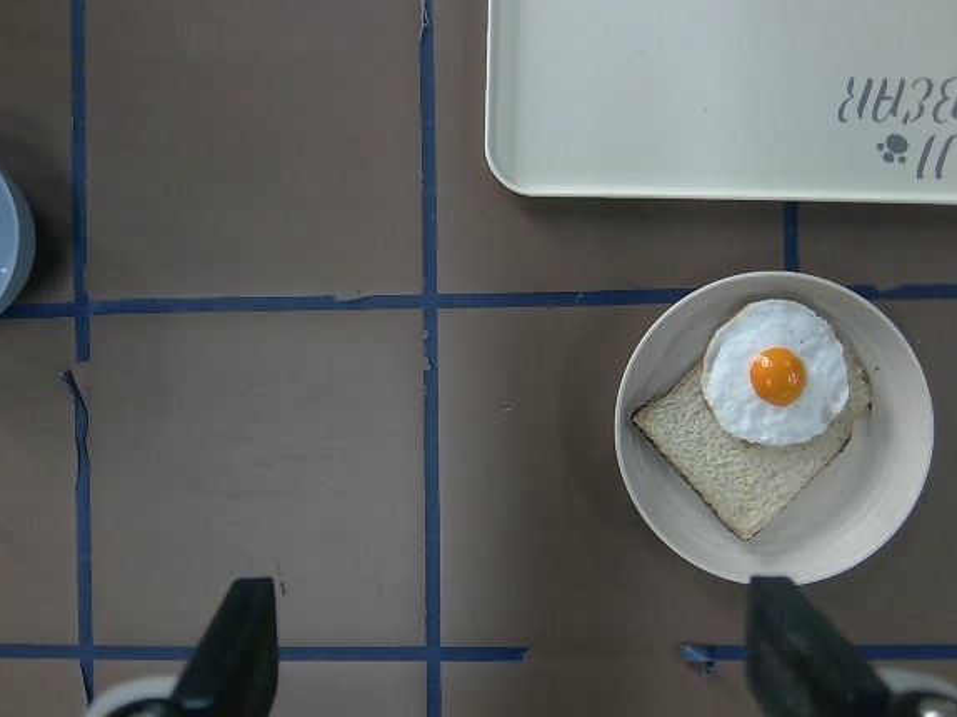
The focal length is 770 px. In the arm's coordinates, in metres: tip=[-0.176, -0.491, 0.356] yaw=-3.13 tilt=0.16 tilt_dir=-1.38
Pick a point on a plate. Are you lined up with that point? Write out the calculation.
Plate: pixel (861, 499)
Where the gripper would land: (484, 428)
Gap right in the picture ≈ 0.243 m
Gap up in the picture ≈ -0.049 m
Picture right, in the arm's axes = (cos(yaw), sin(yaw)) = (cos(-3.13), sin(-3.13)) = (-1.000, -0.012)
Picture up, in the arm's axes = (-sin(yaw), cos(yaw)) = (0.012, -1.000)
Move = gap right * picture right + gap up * picture up = 0.243 * (-1.000, -0.012) + (-0.049) * (0.012, -1.000) = (-0.244, 0.046) m
New position = tip + move = (-0.176, -0.491) + (-0.244, 0.046) = (-0.420, -0.445) m
Distance to move = sqrt((-0.244)^2 + 0.046^2) = 0.248 m
Lined up (within 0.02 m)? 0.248 >= 0.02, so no
